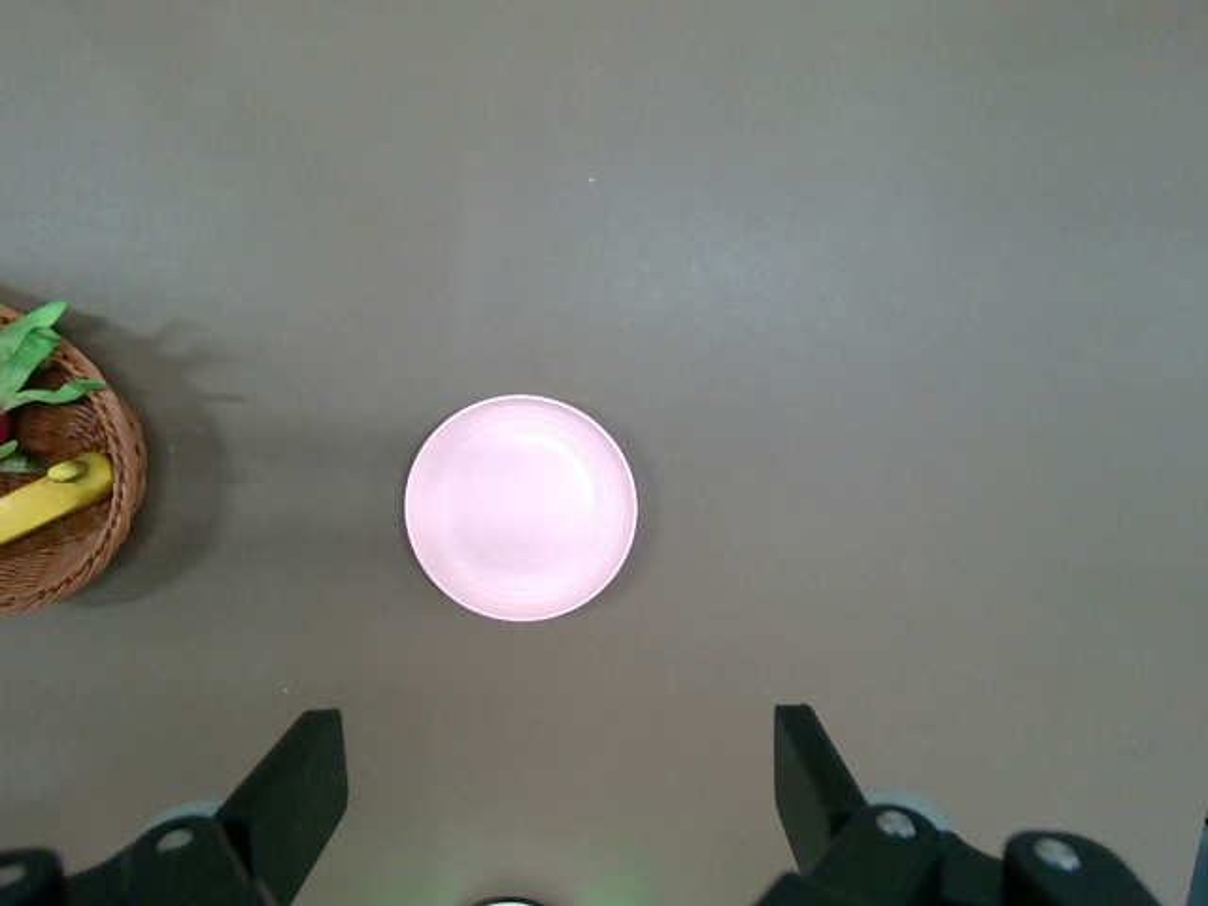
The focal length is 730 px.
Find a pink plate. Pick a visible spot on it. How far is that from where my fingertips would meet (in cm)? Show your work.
Where the fingertips would meet: pixel (560, 722), depth ≈ 16.4 cm
Pink plate: pixel (523, 506), depth ≈ 64.1 cm
Forward = object depth − fingertip depth = 64.1 − 16.4 = 47.7 cm
Right of the fingertips ≈ -6.3 cm
Down from the fingertips ≈ -1.5 cm
Total distance = √(forward² + right² + down²) = √(47.7² + (-6.3)² + (-1.5)²) = 48.1 cm
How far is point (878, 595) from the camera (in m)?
0.67
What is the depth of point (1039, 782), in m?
0.71
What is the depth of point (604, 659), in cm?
67.2
